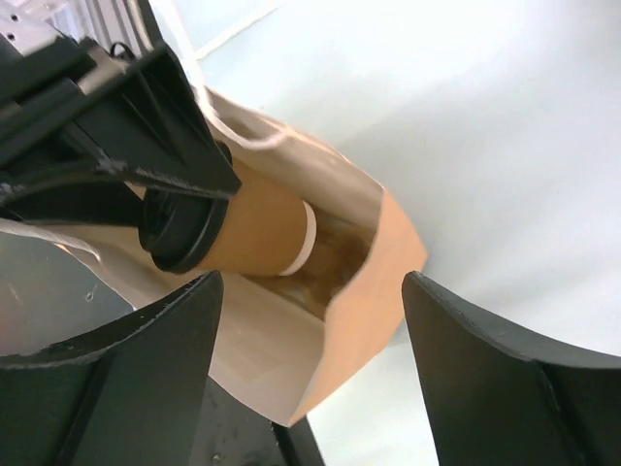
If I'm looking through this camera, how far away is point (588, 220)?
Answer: 389 mm
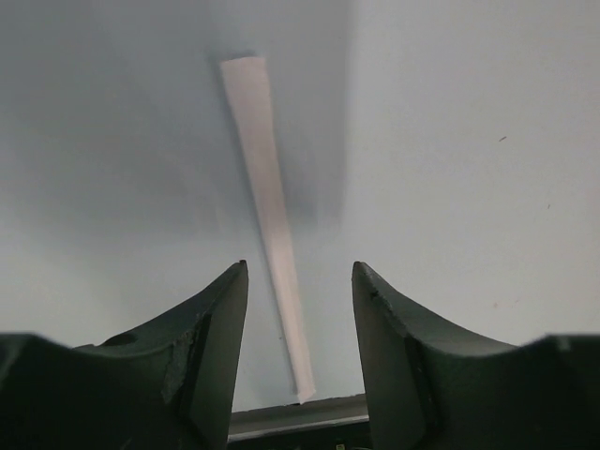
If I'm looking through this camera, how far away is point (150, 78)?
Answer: 122 mm
